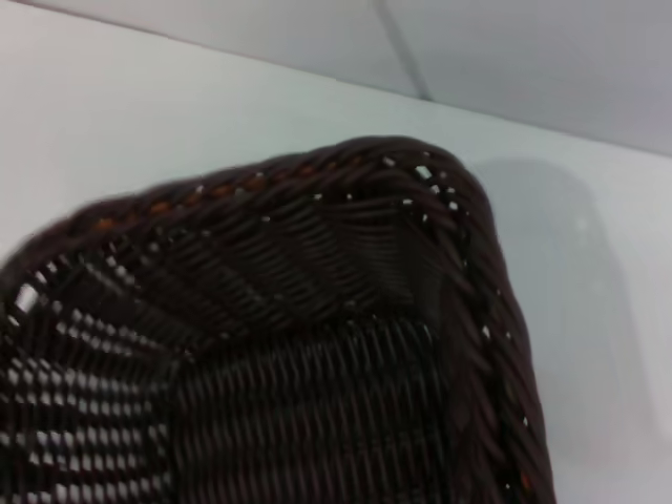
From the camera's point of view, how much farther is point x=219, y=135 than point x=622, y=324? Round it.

10 cm

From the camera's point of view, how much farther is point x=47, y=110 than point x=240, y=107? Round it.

6 cm

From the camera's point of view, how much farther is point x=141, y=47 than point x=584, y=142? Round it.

10 cm

